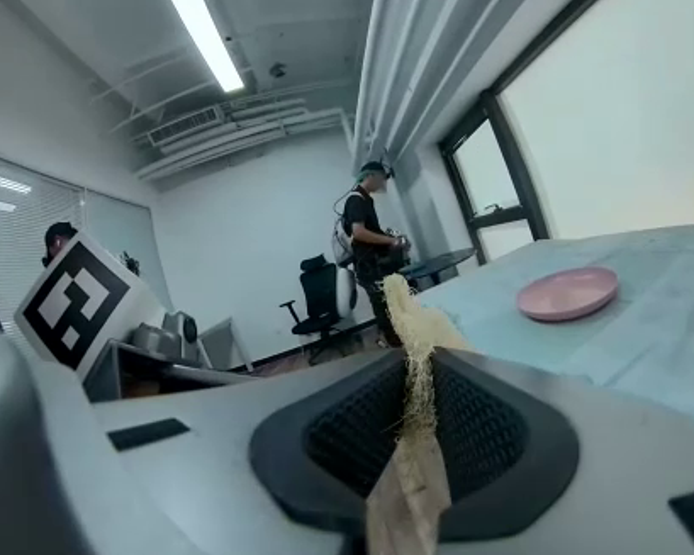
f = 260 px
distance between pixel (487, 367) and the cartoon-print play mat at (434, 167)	Not visible
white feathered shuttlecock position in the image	White feathered shuttlecock not found
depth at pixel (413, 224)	3.1 m
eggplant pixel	No eggplant visible
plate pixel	(570, 292)
